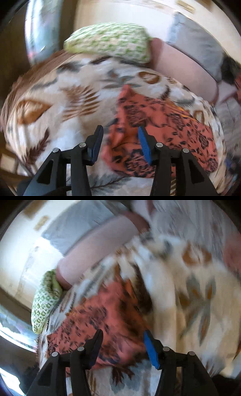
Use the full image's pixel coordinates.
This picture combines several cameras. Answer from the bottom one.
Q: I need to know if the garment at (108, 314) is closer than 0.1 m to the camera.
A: no
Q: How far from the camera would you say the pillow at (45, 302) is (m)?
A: 0.527 m
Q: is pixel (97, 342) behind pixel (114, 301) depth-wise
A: no
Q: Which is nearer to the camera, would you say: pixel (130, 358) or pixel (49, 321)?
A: pixel (130, 358)
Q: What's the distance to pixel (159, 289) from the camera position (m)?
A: 0.187 m
